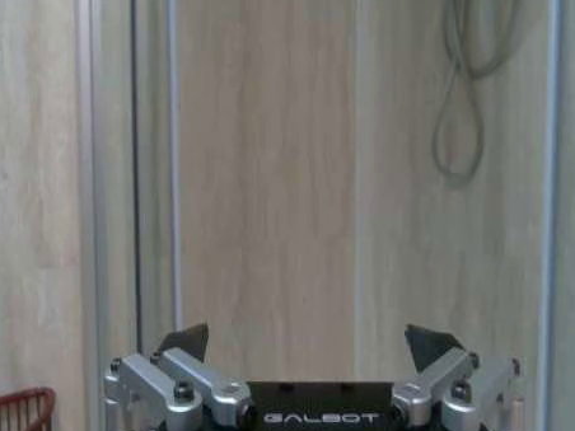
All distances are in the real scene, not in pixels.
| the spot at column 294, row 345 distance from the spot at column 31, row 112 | 0.86 metres |
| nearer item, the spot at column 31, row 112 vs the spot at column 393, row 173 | The spot at column 31, row 112 |
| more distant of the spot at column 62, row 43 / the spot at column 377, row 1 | The spot at column 377, row 1 |
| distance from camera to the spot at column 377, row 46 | 1.32 metres |
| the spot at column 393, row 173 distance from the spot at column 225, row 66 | 0.55 metres |
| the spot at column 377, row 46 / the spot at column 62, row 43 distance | 0.90 metres |
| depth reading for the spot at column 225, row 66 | 1.14 metres |
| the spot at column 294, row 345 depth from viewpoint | 1.31 metres |
